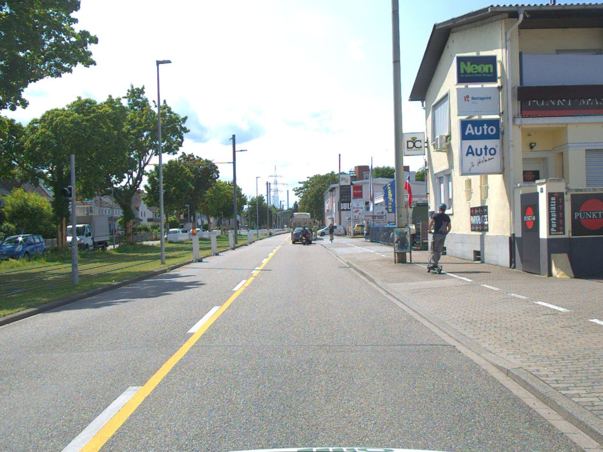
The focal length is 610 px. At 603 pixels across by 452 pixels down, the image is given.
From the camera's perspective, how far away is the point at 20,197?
217ft

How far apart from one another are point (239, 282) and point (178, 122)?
42.8 metres

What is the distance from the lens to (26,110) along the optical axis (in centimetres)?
2869

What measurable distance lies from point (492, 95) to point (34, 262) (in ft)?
77.8

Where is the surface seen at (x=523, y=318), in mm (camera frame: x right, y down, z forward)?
(3374, 1346, 9199)

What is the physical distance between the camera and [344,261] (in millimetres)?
27510

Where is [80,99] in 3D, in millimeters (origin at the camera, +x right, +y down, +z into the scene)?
(-14100, -7689, 39083)

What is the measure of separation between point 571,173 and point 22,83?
20471mm

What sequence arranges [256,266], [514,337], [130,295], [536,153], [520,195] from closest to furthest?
[514,337] < [130,295] < [520,195] < [536,153] < [256,266]

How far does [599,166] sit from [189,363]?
50.4 feet

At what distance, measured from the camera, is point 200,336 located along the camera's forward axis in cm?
825

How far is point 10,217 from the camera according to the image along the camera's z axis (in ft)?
217

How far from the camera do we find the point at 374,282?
669 inches

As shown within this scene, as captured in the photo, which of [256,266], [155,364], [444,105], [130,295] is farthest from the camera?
[444,105]

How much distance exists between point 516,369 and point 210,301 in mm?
7361

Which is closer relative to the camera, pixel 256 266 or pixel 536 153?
pixel 536 153

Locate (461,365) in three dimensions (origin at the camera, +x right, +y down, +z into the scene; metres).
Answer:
(1.73, 1.44, 6.56)

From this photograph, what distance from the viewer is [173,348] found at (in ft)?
24.5

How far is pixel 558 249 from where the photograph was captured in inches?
569

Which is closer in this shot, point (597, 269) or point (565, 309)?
point (565, 309)

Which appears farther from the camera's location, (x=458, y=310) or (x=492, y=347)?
(x=458, y=310)

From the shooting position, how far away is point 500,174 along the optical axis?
1835cm

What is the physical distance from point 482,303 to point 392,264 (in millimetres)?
10777
